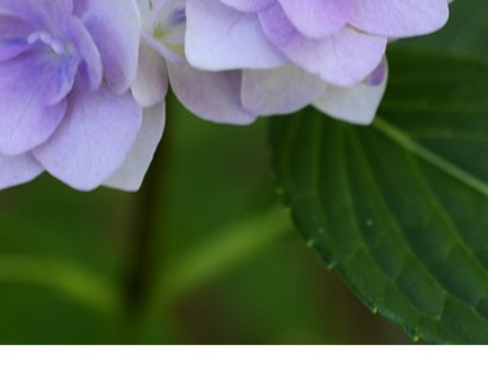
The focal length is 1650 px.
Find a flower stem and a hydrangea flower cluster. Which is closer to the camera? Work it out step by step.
Flower stem: at (143, 236), depth ≈ 35.8 cm
Hydrangea flower cluster: at (83, 1), depth ≈ 25.6 cm
Compare the depths: 25.6 < 35.8
Closer to the camera: hydrangea flower cluster
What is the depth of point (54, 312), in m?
0.368
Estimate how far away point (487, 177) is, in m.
0.283
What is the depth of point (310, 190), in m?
0.278
